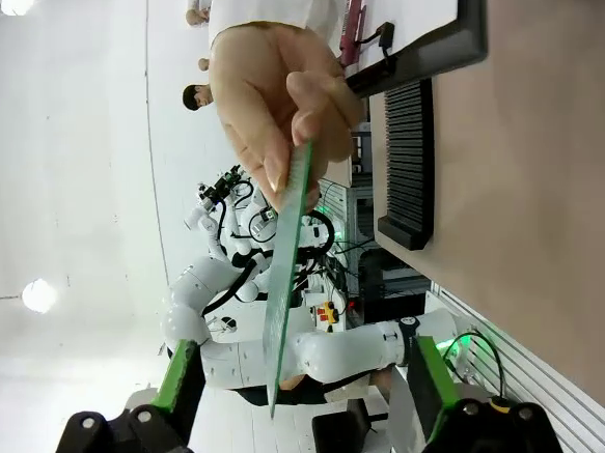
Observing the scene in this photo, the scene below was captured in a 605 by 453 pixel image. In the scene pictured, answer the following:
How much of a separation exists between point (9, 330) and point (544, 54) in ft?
21.88

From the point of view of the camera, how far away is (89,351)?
13.790 ft

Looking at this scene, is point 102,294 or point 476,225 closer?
point 476,225

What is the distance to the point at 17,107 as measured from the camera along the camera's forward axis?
3860mm

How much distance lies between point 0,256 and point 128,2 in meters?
4.05

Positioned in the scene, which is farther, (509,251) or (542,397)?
(542,397)

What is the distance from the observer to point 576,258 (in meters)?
0.34

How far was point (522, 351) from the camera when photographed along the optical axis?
2.023ft

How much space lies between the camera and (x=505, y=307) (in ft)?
1.54

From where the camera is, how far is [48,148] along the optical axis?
415.2 cm

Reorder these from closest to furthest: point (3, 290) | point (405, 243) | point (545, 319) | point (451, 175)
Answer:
1. point (545, 319)
2. point (451, 175)
3. point (405, 243)
4. point (3, 290)

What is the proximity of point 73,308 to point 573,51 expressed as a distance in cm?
595.1

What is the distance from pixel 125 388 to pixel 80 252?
2139mm

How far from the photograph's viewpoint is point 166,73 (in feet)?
14.37

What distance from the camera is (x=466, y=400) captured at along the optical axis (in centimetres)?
9.3

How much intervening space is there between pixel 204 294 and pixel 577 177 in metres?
0.81

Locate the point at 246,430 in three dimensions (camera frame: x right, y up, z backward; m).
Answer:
(-0.521, -1.924, -3.134)

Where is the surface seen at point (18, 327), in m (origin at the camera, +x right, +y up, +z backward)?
(-4.498, -1.557, -4.544)

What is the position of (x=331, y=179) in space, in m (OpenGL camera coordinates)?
(0.168, 0.269, -2.138)

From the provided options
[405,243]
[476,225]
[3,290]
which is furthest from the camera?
[3,290]

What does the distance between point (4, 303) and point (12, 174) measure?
6.649ft

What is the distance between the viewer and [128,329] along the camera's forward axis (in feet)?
15.97

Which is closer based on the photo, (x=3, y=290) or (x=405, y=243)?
(x=405, y=243)
